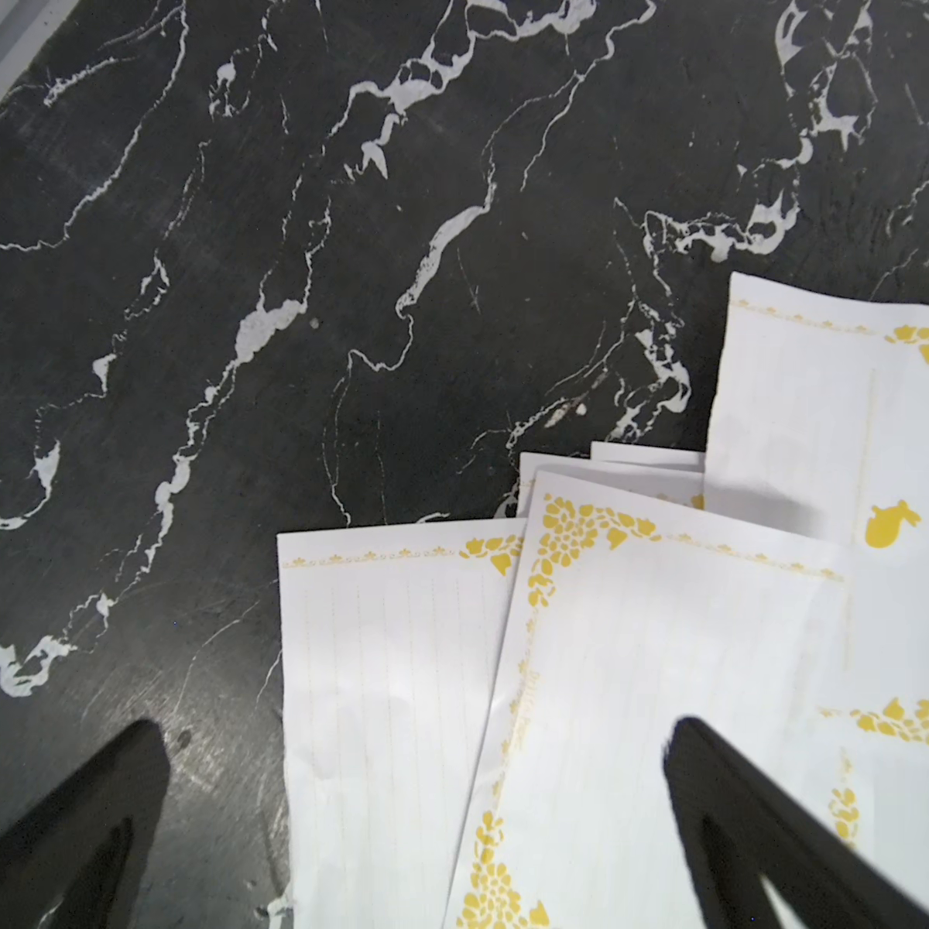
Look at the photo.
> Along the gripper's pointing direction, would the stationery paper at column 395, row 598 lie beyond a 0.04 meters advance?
yes
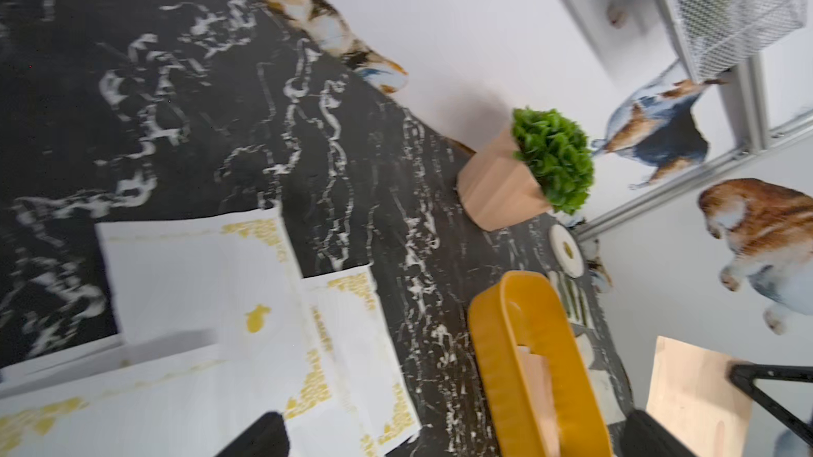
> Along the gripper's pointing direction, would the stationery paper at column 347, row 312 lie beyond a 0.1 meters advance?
yes
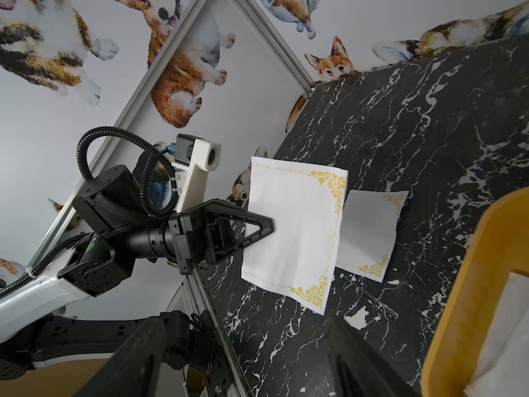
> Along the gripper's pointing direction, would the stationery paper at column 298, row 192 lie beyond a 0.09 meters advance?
yes
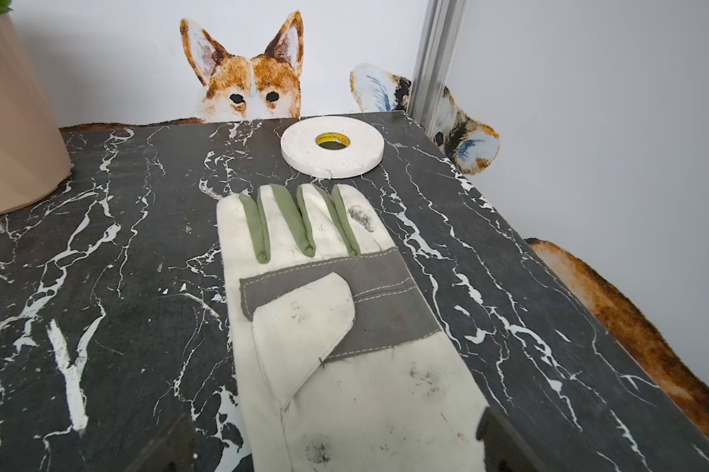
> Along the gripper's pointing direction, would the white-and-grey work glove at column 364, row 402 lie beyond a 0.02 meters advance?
yes
